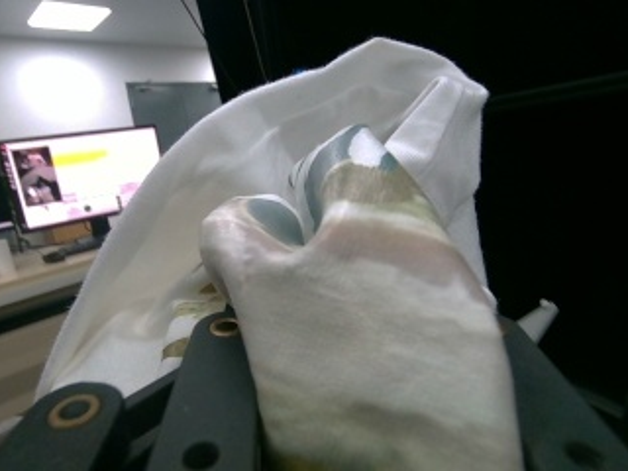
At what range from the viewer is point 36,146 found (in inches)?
63.51

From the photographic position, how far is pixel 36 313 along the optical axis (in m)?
1.281

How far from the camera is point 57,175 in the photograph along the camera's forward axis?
1664mm

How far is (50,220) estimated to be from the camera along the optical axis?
164.8 cm

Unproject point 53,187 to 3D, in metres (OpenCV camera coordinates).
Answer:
(-1.055, -0.195, 1.657)

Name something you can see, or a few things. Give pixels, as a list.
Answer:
- cloth (362, 295)

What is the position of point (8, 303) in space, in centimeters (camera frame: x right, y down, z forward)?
(-91.6, 20.4, 121.4)

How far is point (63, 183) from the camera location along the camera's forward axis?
1679 mm

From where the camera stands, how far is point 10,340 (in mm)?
1247

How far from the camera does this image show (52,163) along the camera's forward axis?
1649mm

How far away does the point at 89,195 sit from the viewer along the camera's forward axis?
5.729 ft
